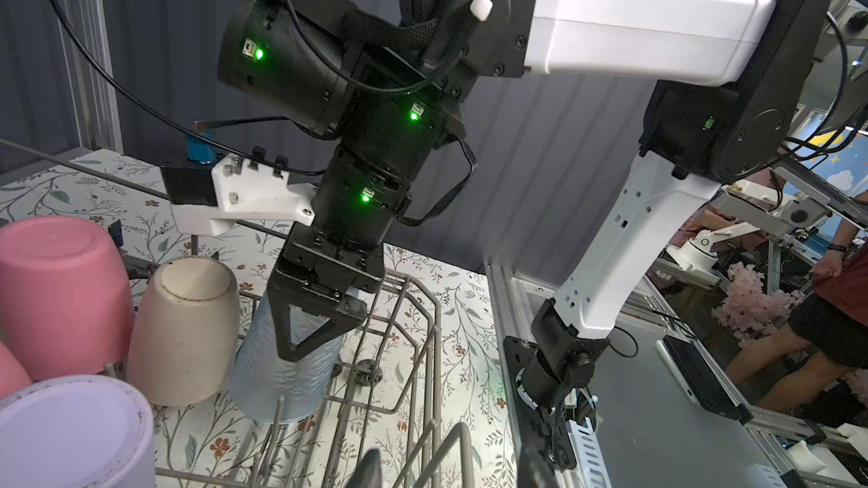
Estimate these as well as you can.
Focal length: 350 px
1. Compare the depth of the beige cup at (184, 337) and the lilac cup at (53, 459). Which is farther?
the beige cup
2. longest dimension the beige cup at (184, 337)
roughly 122 millimeters
